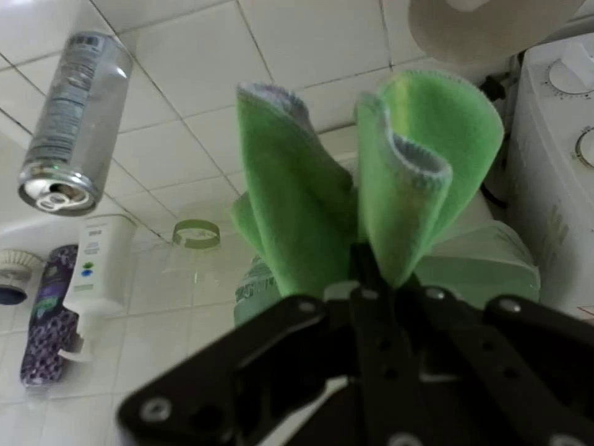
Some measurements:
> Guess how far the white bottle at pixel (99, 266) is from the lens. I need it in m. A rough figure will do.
0.61 m.
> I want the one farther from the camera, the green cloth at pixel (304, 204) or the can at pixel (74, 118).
The can.
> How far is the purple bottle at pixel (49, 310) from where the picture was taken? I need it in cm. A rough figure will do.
68 cm.
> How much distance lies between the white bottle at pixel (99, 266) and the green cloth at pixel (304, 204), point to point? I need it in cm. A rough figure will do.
52 cm.
